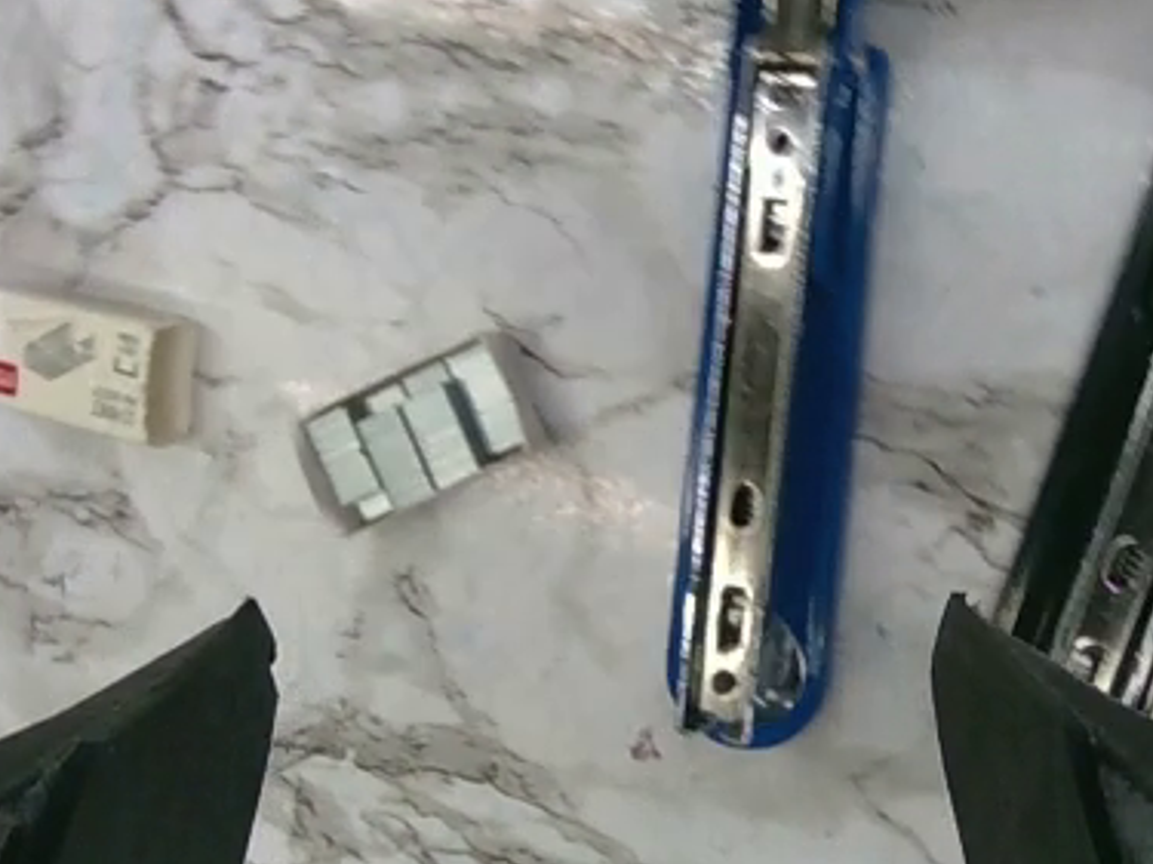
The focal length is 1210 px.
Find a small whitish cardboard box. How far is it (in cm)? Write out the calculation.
Pixel: (78, 361)
Edge pixels: (77, 427), (95, 299)
Size in pixels = √((95 - 77)² + (427 - 299)²) = 129 px
Real size ≈ 3.3 cm
Distance from the camera = focal length · real size / size in pixels = 1210 · 3.3 / 129 = 31.0 cm
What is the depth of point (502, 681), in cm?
29.8
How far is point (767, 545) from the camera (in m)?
0.24
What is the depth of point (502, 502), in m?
0.29
